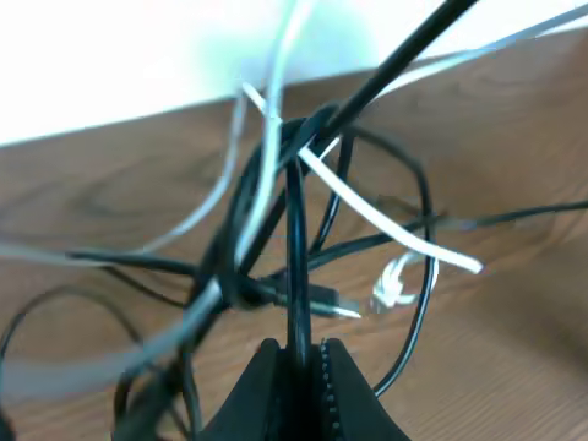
[INFO] closest to lens, the point at column 448, row 90 or the point at column 7, row 326: The point at column 7, row 326
[INFO] the point at column 52, row 243 observed depth: 0.382 m
[INFO] the point at column 92, row 407 depth from viewpoint: 0.319 m
